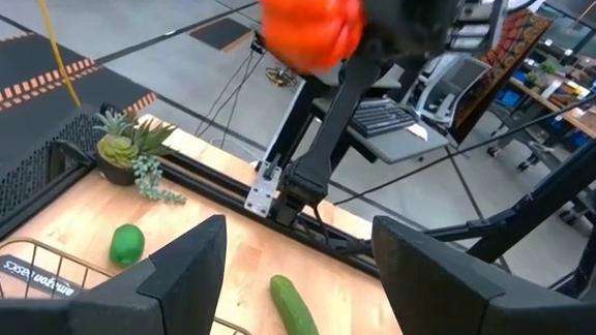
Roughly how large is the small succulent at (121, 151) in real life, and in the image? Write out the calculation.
Actual size ≈ 6.4 cm
Endpoints: (100, 139), (135, 159)
Size in pixels = sqrt((135 - 100)^2 + (159 - 139)^2) = 40 px
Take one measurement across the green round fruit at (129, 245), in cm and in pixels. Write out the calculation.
Actual size ≈ 4.4 cm
Endpoints: (111, 245), (144, 245)
Size in pixels = 144 - 111 = 33 px
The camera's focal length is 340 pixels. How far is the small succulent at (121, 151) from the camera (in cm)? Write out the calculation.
Distance = focal length * actual size / size in pixels = 340 * 6.4 / 40 = 54.4 cm
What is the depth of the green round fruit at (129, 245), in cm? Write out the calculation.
Distance = focal length * actual size / size in pixels = 340 * 4.4 / 33 = 45.3 cm
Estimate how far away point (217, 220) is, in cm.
10.1
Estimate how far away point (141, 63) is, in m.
2.750
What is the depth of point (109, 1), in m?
3.411
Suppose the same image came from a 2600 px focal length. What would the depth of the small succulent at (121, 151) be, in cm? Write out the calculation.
Distance = focal length * actual size / size in pixels = 2600 * 6.4 / 40 = 416.0 cm
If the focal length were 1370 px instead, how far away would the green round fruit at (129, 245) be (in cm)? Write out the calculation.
Distance = focal length * actual size / size in pixels = 1370 * 4.4 / 33 = 182.7 cm
